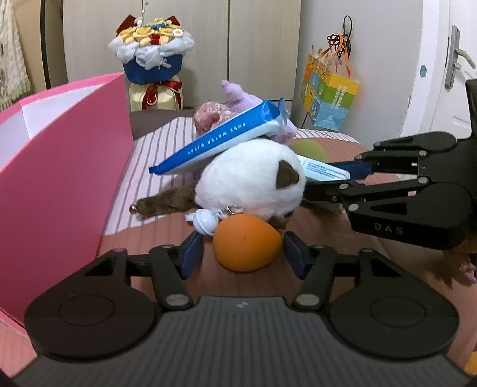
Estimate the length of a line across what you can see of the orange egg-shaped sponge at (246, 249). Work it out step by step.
Actual size ≈ 3.9 cm
Opposite edges: (246, 272), (248, 214)
Size in the image = √((248 − 246)² + (272 − 214)²) = 58 px
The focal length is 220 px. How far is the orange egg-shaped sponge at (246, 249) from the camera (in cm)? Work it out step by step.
Depth = focal length × actual size / size in the image = 220 × 3.9 / 58 = 14.8 cm
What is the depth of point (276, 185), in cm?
14.8
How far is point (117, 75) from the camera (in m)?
0.230
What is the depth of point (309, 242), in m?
0.177
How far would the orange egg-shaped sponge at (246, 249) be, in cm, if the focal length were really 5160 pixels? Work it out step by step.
Depth = focal length × actual size / size in the image = 5160 × 3.9 / 58 = 347.0 cm
